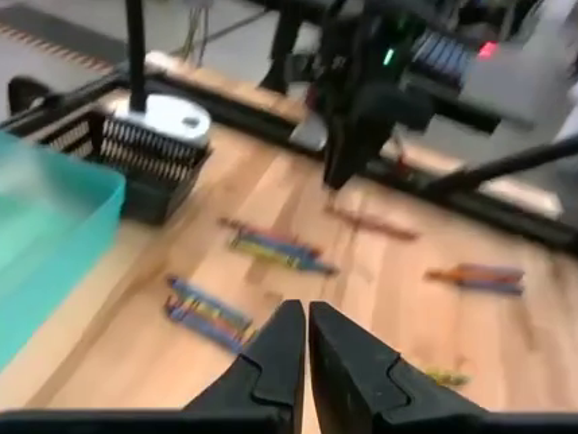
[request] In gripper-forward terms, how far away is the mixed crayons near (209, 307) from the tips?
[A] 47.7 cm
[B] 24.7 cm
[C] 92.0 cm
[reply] B
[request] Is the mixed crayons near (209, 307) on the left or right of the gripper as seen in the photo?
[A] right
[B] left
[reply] B
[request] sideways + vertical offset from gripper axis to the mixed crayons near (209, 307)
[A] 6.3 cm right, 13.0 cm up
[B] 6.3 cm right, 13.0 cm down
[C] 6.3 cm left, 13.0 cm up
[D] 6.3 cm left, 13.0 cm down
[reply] D
